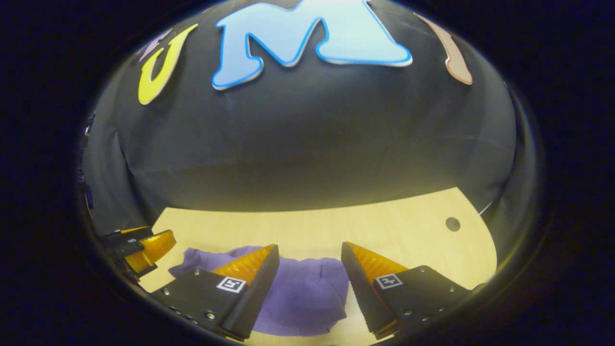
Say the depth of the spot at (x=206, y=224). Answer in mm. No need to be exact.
Roughly 398 millimetres from the viewpoint.
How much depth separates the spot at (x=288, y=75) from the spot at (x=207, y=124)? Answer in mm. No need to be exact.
58 millimetres.
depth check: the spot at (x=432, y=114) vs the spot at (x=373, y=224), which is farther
The spot at (x=373, y=224) is farther.
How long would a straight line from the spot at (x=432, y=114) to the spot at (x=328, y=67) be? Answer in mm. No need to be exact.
Around 224 millimetres, point to point.
